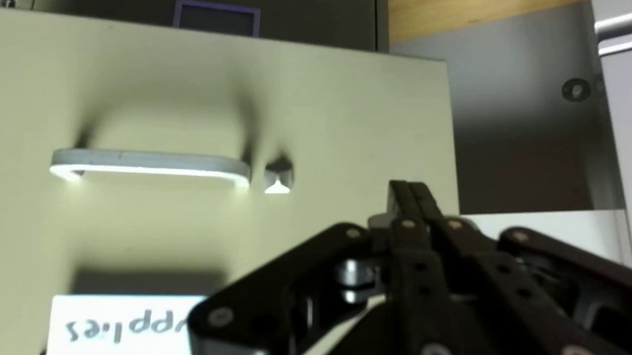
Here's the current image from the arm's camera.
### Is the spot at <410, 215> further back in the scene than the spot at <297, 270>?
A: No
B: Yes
B

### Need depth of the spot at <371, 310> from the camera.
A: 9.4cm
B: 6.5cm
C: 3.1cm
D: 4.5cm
A

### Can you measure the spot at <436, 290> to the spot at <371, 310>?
1.6cm

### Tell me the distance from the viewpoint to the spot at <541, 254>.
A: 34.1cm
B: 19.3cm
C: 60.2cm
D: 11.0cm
D

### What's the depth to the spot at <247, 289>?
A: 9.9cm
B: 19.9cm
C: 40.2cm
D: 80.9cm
A

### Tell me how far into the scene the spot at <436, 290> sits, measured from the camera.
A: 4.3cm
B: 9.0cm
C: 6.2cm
B

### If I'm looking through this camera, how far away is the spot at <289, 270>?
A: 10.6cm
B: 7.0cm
A

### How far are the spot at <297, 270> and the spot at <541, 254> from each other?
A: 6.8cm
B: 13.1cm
A

